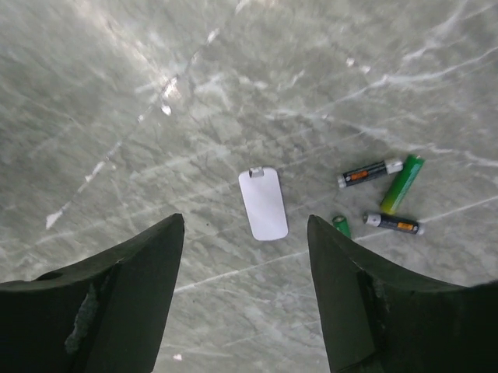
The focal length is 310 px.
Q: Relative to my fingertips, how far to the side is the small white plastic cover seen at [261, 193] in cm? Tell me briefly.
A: 1.0 cm to the right, approximately.
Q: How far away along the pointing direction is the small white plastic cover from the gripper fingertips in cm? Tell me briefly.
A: 5.4 cm.
